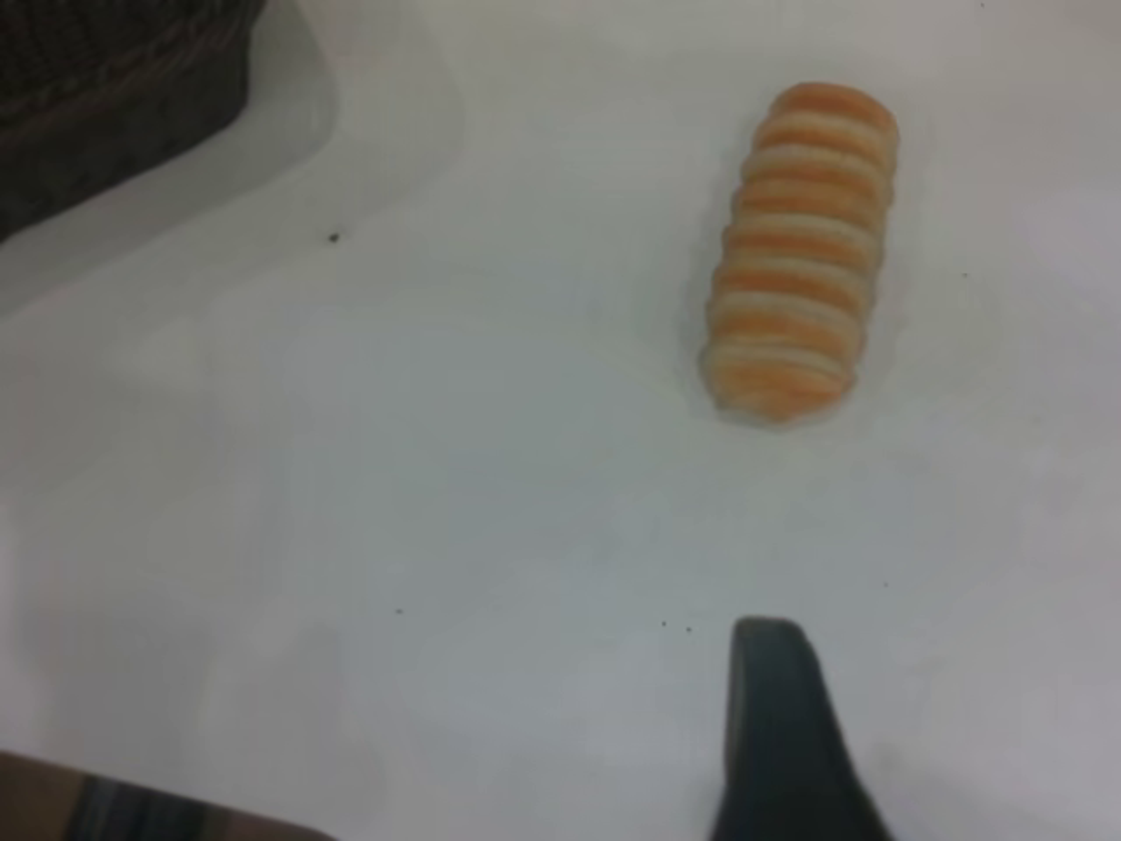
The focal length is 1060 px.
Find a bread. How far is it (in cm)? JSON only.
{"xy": [803, 246], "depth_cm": 41.2}
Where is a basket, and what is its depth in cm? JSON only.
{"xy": [105, 86], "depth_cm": 43.2}
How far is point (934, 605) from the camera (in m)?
0.407
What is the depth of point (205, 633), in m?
0.432
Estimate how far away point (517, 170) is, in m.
0.482
